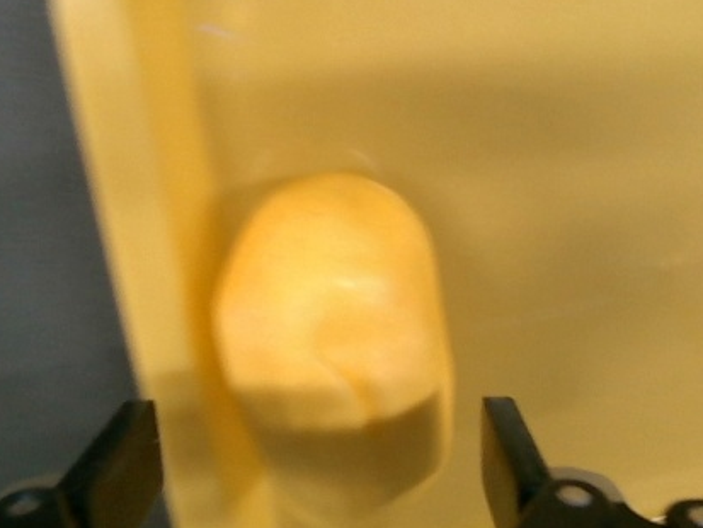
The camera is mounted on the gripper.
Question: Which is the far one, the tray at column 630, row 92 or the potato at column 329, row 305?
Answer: the tray

